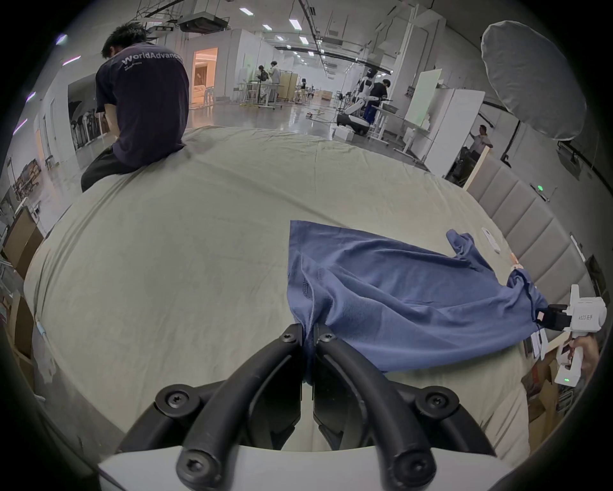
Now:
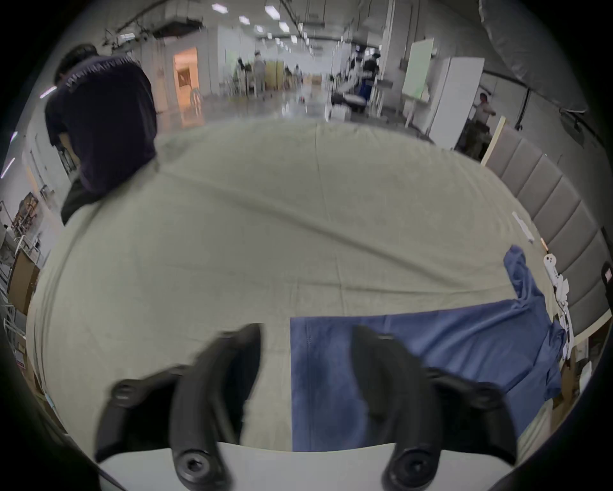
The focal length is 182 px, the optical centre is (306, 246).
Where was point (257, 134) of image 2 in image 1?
[271, 143]
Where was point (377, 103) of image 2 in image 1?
[380, 126]
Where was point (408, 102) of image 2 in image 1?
[409, 128]
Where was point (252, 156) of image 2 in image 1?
[267, 159]
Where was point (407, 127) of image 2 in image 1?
[405, 153]
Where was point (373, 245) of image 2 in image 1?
[345, 222]
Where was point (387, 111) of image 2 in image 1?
[389, 135]
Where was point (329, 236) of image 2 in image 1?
[316, 213]
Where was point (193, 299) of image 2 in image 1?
[226, 234]
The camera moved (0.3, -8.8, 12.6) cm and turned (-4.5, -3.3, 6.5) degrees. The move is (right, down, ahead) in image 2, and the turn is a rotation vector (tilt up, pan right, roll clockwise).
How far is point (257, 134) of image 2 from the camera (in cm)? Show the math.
Same point in image 1: (271, 143)
Lens distortion: too large to triangulate
Depth ≈ 48.7 cm
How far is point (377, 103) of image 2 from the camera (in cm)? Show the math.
Same point in image 1: (380, 126)
Lens distortion: too large to triangulate
Depth ≈ 312.5 cm
